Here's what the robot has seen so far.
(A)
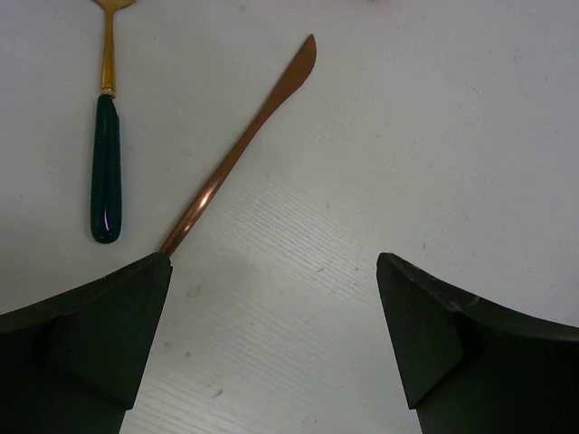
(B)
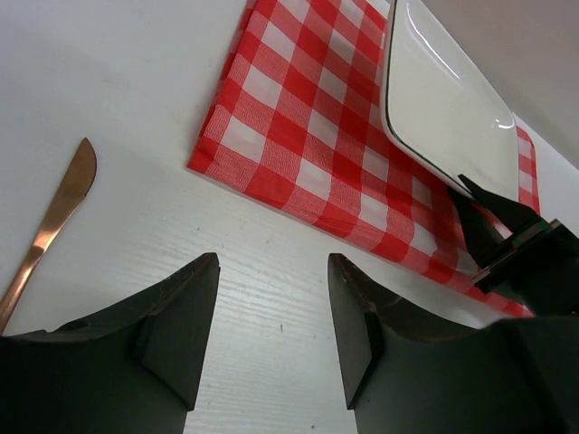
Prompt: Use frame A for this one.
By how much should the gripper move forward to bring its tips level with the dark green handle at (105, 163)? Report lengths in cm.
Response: 6.4

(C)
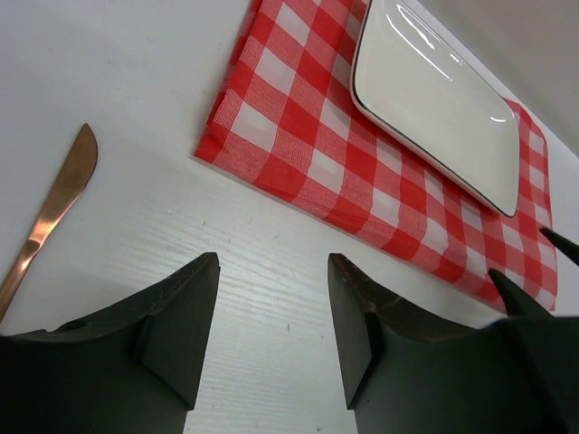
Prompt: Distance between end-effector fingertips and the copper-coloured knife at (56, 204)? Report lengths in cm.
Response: 12.9

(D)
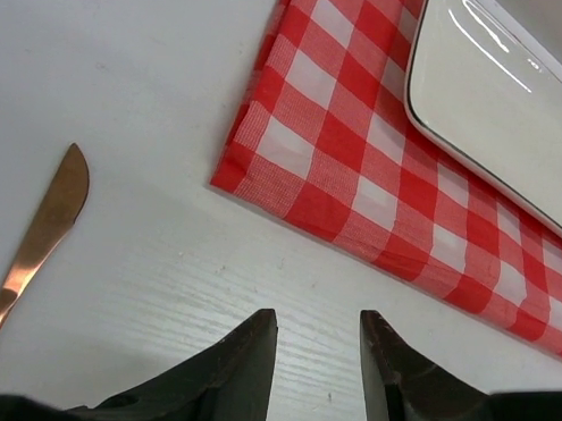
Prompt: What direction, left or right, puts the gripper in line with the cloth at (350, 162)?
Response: right

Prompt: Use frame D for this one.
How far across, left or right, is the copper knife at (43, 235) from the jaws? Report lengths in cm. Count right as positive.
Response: -12.2

